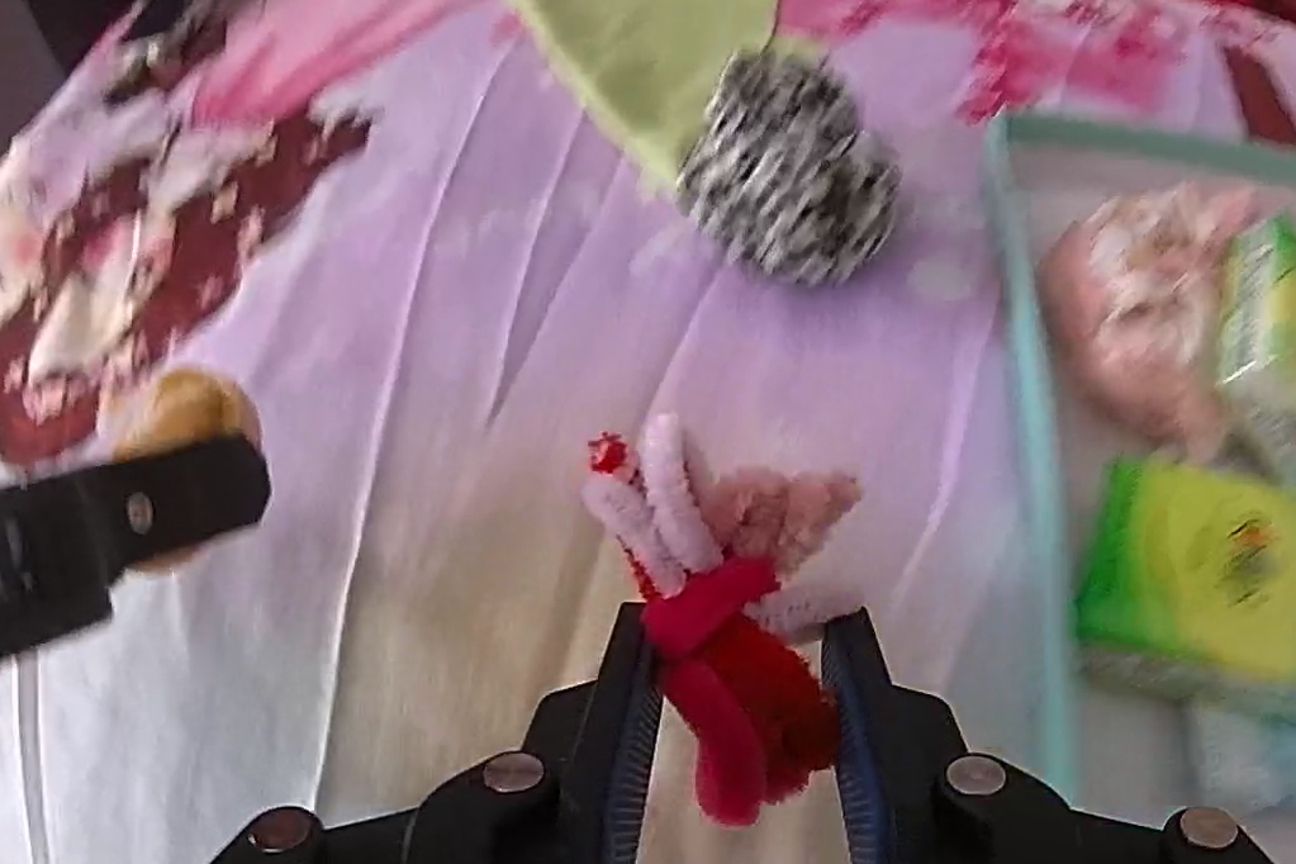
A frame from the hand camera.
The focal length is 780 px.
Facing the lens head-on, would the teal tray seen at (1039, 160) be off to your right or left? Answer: Left
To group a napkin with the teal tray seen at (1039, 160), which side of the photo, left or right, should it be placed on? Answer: Right
